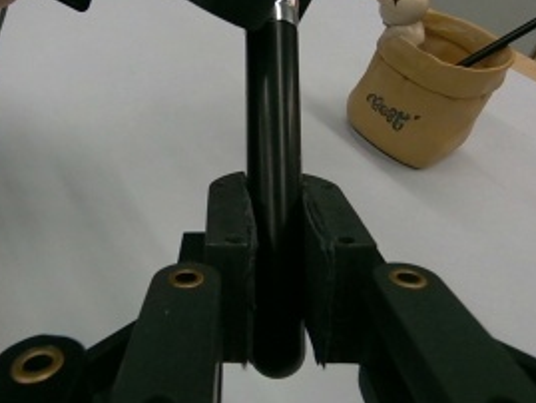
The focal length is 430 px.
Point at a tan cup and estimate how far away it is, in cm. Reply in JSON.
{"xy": [419, 96], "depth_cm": 26.0}
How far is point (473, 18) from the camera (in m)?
1.36
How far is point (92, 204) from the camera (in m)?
0.24
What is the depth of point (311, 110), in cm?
33.1
